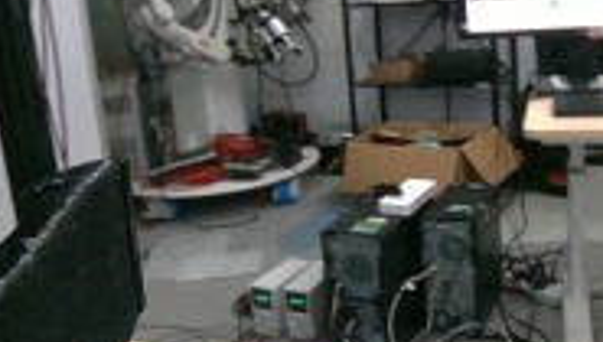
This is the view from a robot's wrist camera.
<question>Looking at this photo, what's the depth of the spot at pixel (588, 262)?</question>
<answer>The camera is 2.35 m from the spot at pixel (588, 262).</answer>
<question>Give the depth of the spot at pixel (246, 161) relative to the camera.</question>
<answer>Approximately 3.22 m.</answer>
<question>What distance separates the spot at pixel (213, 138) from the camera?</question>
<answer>Around 3.31 m.</answer>
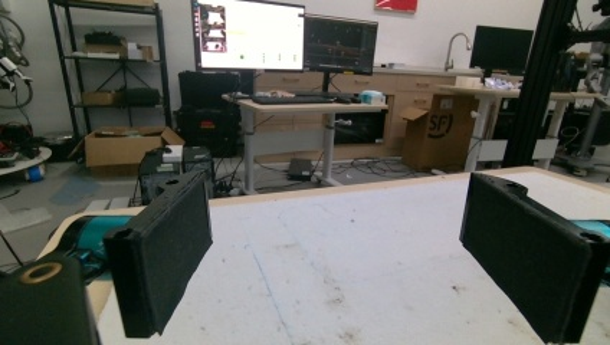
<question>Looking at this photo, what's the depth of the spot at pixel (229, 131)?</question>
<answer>The camera is 2.86 m from the spot at pixel (229, 131).</answer>
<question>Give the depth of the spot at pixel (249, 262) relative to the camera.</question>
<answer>Approximately 0.33 m.</answer>
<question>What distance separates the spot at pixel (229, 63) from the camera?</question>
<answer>Around 1.68 m.</answer>
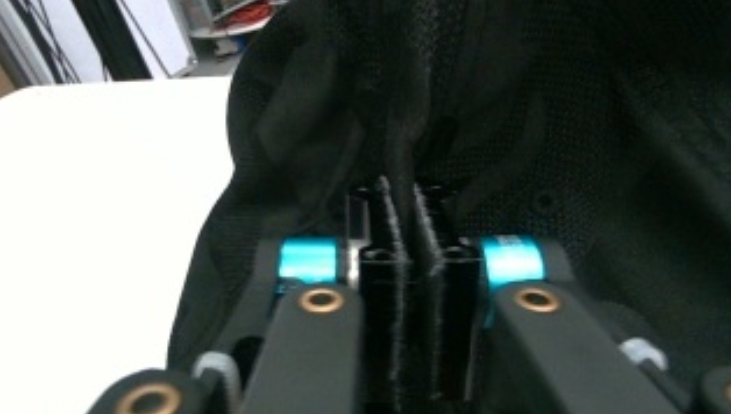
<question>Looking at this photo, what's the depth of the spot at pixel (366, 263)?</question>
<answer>The camera is 0.08 m from the spot at pixel (366, 263).</answer>
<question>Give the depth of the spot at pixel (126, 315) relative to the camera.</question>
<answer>Approximately 0.23 m.</answer>
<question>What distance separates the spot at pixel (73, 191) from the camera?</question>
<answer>Around 0.34 m.</answer>
